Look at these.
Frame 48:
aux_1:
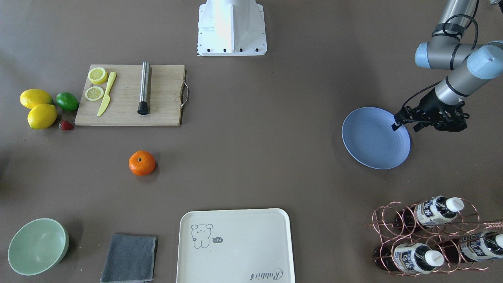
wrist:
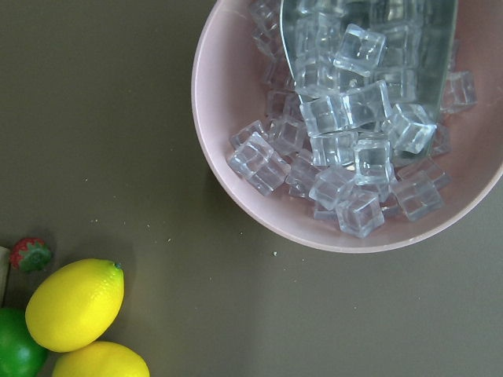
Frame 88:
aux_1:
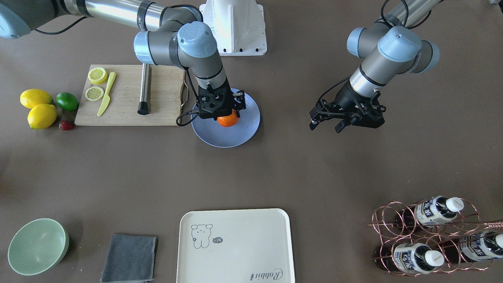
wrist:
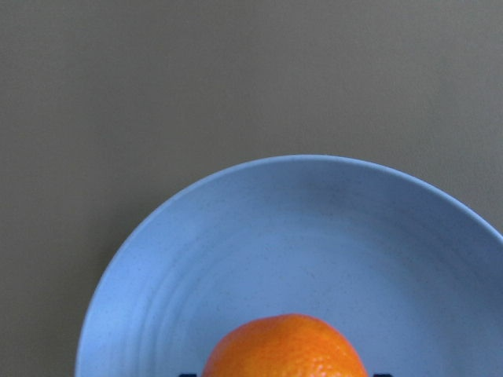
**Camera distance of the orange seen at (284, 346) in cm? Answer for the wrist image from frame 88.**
about 13.5cm

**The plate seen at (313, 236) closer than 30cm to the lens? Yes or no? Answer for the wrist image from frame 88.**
yes

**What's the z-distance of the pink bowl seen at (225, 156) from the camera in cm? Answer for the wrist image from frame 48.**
about 25.5cm

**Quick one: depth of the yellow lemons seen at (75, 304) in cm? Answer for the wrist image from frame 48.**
about 29.1cm

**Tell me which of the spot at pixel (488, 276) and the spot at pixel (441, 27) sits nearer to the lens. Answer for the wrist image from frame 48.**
the spot at pixel (441, 27)

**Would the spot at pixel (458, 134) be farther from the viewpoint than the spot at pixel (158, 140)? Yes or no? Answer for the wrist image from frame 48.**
no

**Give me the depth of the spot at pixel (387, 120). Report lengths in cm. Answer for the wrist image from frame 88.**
about 18.8cm

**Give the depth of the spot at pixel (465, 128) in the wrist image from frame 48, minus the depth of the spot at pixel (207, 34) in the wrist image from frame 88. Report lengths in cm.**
4.9cm

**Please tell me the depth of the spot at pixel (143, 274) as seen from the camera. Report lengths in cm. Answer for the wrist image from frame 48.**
about 34.3cm

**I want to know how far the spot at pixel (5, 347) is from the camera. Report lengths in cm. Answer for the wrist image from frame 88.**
about 22.0cm

